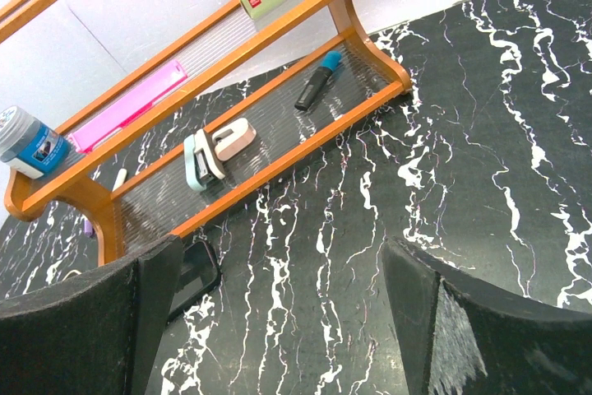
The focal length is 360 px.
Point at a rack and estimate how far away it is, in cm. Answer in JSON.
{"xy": [151, 207], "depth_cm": 57.4}
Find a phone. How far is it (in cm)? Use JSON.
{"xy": [200, 273], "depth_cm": 44.9}
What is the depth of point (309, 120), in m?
0.523
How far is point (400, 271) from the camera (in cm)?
12.4
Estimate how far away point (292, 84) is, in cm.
56.2
